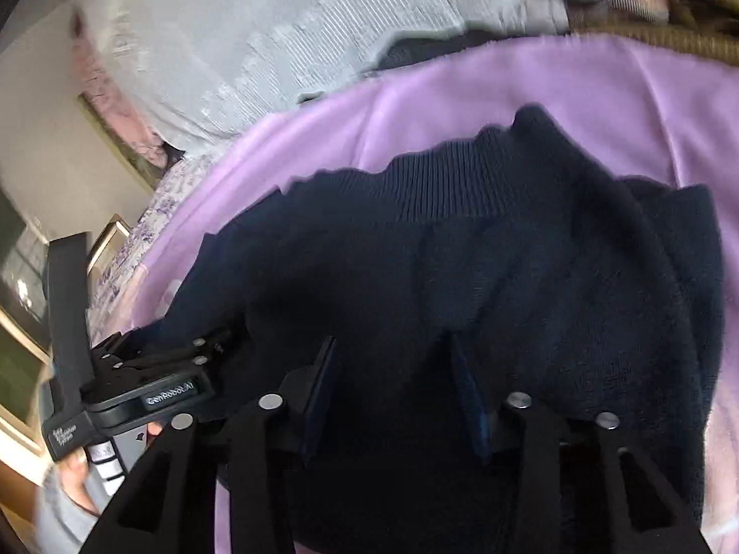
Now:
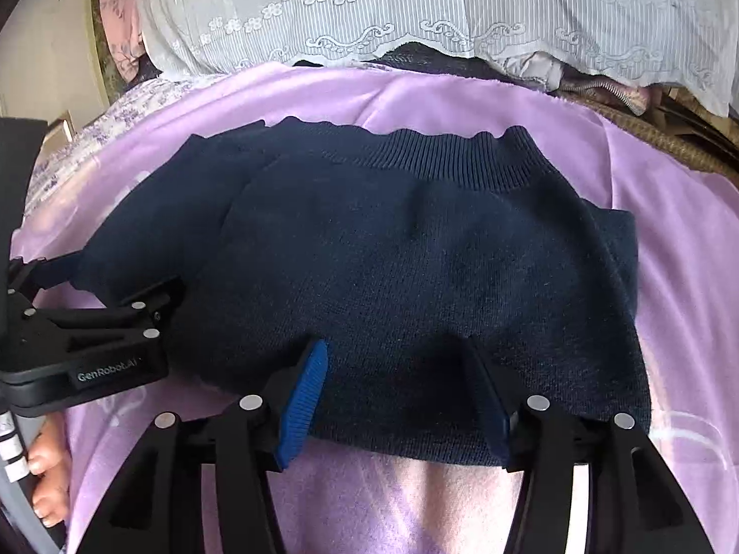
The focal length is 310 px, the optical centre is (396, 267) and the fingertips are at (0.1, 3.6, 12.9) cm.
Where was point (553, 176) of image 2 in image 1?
[580, 164]
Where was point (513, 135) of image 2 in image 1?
[526, 118]
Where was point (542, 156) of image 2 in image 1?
[563, 137]
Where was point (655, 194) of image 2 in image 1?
[725, 136]
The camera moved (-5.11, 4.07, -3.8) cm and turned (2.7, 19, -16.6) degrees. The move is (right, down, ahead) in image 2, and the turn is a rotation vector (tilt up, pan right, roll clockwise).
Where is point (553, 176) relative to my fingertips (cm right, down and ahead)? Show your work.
In image 1: (580, 164)
Lens distortion: significant, but it mostly cancels in the depth
Corrected for the turn = (580, 164) rotated by (-2.7, -19, 16.6) degrees = (476, 227)
Parallax in x = 476 - 553 = -77 px
Pixels from centre = 476 - 396 = 80 px
Depth = (focal length × move right - pixels from centre × move ahead) / parallax = (310 × (-5.11) - 80 × (-3.8)) / (-77) = (-1584.1 - (-304)) / (-77) = -1280.1 / (-77) = 16.6 cm
Right of the camera ≈ 9.6 cm
Down from the camera ≈ -5.5 cm
From the fingertips = (right, down, depth) - fingertips = (9.6, -5.5, 16.6) - (0.1, 3.6, 12.9) = (9.5, -9.1, 3.7) cm
Would closing now pinch that exact spot? no
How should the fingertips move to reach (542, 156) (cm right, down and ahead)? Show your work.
In image 1: (563, 137)
Lens distortion: significant, but it mostly cancels in the depth
Corrected for the turn = (563, 137) rotated by (-2.7, -19, 16.6) degrees = (470, 200)
Parallax in x = 470 - 542 = -72 px
Pixels from centre = 470 - 396 = 74 px
Depth = (focal length × move right - pixels from centre × move ahead) / parallax = (310 × (-5.11) - 74 × (-3.8)) / (-72) = (-1584.1 - (-281.2)) / (-72) = -1302.9 / (-72) = 18.1 cm
Right of the camera ≈ 9.7 cm
Down from the camera ≈ -7.4 cm
From the fingertips = (right, down, depth) - fingertips = (9.7, -7.4, 18.1) - (0.1, 3.6, 12.9) = (9.6, -11.0, 5.2) cm
Would closing now pinch that exact spot? no
